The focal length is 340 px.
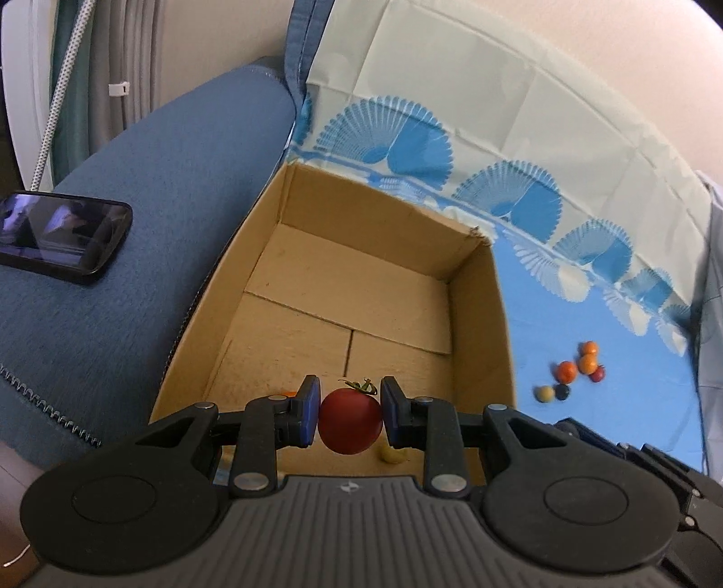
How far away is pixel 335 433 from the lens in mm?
129

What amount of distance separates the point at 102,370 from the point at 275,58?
2.316 ft

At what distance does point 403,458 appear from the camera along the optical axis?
0.310 meters

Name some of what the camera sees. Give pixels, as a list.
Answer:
- black phone (63, 238)

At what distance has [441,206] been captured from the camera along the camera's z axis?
0.642 meters

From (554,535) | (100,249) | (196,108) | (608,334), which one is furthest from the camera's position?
(608,334)

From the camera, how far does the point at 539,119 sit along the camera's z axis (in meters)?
0.516

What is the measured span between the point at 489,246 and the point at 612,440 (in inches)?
16.86

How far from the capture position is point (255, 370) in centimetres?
32.4

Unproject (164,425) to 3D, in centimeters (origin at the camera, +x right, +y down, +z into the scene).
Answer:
(-5.3, 3.5, 7.9)

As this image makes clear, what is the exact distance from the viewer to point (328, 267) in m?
0.432

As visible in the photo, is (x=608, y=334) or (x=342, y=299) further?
(x=608, y=334)

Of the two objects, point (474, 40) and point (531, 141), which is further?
point (531, 141)

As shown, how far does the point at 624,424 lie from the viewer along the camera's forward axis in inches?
17.94

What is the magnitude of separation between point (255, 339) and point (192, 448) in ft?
0.924

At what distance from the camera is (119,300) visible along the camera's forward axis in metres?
0.204

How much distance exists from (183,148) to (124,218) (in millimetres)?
145

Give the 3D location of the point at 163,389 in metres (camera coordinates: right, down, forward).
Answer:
(-0.120, 0.055, 0.185)
